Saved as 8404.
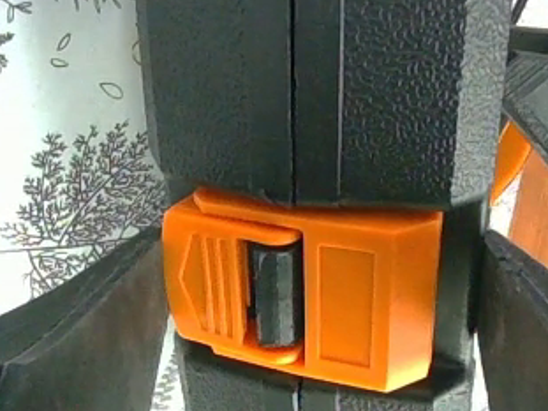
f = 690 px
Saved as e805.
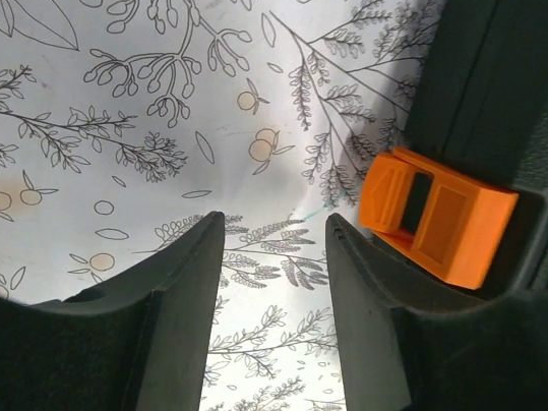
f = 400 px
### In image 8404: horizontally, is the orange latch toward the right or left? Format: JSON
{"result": "right"}

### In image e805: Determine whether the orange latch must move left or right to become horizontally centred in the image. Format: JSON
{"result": "left"}

